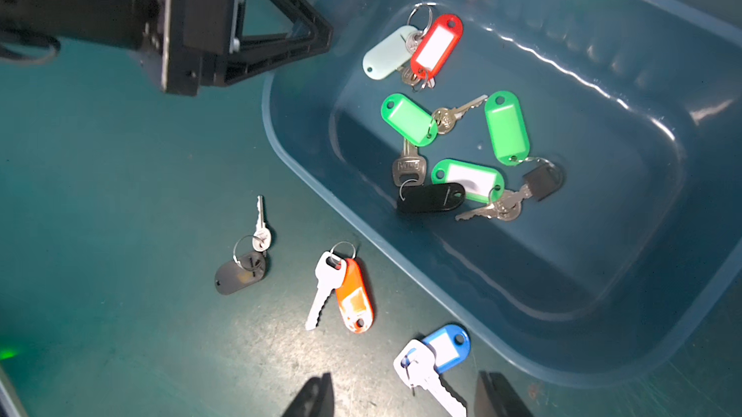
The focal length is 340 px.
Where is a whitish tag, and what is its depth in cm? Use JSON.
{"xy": [385, 59], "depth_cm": 25.2}
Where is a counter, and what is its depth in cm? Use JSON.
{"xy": [125, 158], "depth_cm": 31.5}
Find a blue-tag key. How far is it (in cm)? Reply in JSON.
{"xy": [445, 347], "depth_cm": 21.7}
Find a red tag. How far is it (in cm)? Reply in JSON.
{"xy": [436, 46], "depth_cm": 24.5}
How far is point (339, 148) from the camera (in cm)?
25.7
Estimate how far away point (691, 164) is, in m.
0.20
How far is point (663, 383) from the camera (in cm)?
18.8
